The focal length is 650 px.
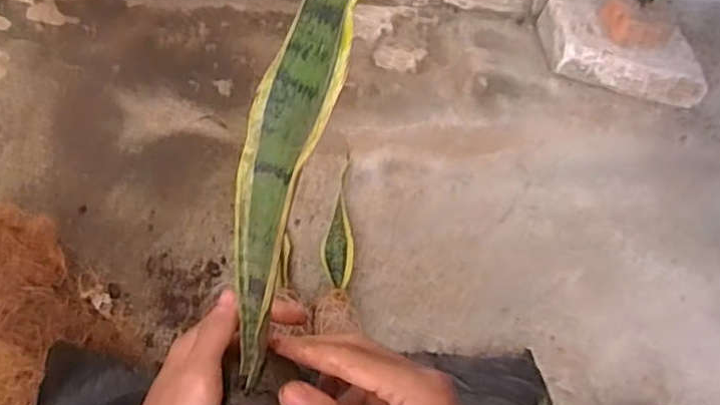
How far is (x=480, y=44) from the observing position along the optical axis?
4.231ft

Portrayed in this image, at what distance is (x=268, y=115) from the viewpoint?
0.252m

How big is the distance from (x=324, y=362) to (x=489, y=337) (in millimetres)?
638

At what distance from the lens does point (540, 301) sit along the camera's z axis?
97.5 centimetres

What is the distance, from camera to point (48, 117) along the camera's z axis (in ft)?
3.213

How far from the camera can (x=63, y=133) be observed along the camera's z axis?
37.96 inches

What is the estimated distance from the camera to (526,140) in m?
1.131

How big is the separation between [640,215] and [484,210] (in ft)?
0.797

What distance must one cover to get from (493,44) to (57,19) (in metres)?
0.792

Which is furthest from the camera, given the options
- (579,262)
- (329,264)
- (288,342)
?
(579,262)

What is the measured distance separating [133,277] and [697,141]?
96.1 cm

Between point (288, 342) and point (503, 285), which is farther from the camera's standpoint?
point (503, 285)

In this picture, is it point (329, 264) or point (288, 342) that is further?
point (329, 264)

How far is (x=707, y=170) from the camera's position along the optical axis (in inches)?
47.22

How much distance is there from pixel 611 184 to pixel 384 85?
0.396 m

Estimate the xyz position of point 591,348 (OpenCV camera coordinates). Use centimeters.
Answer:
(30.4, 20.3, 93.9)

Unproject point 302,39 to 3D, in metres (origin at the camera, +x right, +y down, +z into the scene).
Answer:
(-0.023, -0.058, 0.242)

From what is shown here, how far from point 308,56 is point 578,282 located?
0.849 m

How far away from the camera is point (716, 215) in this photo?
114.1cm

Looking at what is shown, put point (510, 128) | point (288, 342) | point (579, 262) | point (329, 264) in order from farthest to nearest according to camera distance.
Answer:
point (510, 128) > point (579, 262) > point (329, 264) > point (288, 342)

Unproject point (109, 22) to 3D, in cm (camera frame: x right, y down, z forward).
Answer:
(-44.8, -32.1, 112.8)

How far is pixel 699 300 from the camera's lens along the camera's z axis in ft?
3.403

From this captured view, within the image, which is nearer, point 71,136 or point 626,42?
point 71,136
